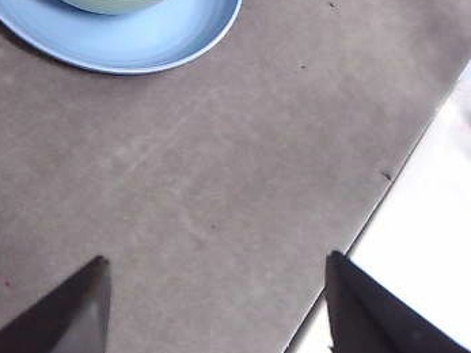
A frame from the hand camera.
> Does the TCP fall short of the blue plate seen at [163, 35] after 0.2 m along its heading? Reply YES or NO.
YES.
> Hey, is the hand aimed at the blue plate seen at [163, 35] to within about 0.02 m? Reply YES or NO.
NO.
